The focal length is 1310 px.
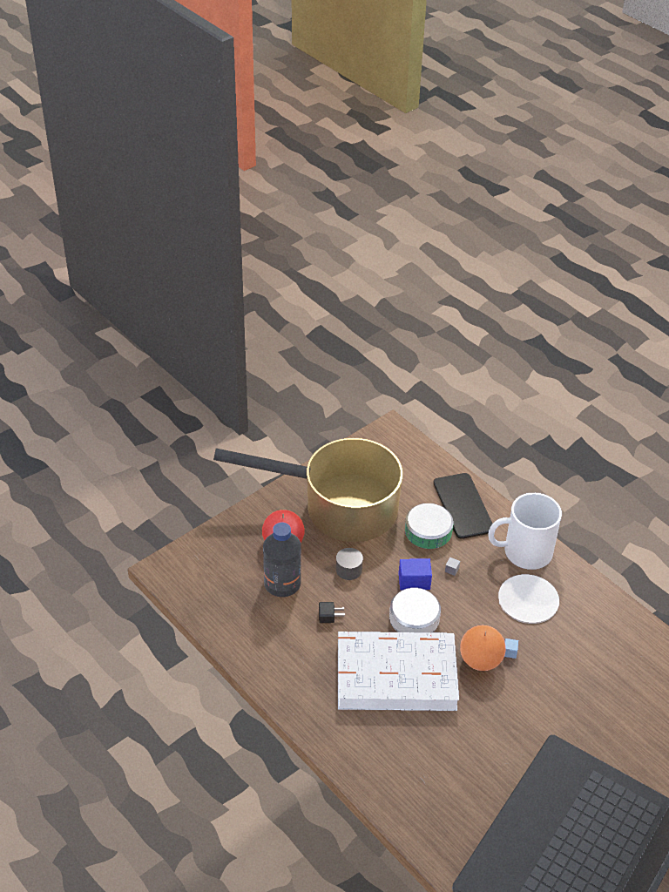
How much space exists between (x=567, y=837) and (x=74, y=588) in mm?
1563

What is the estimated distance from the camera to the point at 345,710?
81.93 inches

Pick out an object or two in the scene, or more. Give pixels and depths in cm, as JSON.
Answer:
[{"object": "block", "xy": [415, 574], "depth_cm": 222.8}, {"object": "bottle", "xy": [282, 561], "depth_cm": 217.1}]

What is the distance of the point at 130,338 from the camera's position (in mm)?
3762

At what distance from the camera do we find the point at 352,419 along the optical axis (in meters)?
3.556

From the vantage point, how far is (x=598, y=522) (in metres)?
3.310

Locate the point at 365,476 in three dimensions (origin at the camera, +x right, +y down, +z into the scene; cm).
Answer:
(5.8, 5.8, 243.7)

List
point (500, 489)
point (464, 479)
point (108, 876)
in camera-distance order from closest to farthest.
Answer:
point (464, 479), point (108, 876), point (500, 489)

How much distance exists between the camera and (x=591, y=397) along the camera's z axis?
3.637m

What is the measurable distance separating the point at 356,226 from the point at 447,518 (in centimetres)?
203.6

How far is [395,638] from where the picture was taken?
2144 mm

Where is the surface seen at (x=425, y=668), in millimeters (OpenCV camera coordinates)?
(147, 359, 2103)

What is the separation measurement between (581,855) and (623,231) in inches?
105.92

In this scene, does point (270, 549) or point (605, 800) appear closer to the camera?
point (605, 800)

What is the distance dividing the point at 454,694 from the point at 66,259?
2246 mm

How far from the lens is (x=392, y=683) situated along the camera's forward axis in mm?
2082

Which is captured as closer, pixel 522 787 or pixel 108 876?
pixel 522 787

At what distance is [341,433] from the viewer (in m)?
3.517
